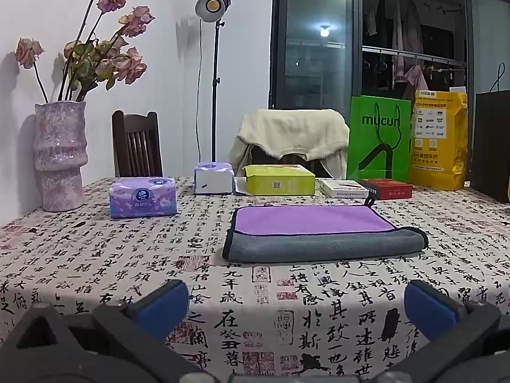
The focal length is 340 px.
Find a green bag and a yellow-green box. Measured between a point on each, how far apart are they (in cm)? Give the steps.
Green bag: at (378, 153), depth ≈ 100.9 cm
Yellow-green box: at (265, 180), depth ≈ 85.1 cm
Gap in the image plane ≈ 34.1 cm
Depth gap = 100.9 - 85.1 = 15.8 cm
Distance = √(gap in the image plane² + depth gap²) = √(34.1² + 15.8²) = 37.6 cm
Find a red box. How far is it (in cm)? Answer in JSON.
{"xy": [383, 188], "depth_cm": 85.2}
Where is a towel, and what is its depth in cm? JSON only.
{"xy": [313, 134], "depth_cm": 184.7}
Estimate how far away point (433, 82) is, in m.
3.39
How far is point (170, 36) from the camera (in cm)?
177.0
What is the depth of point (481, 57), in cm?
254.9
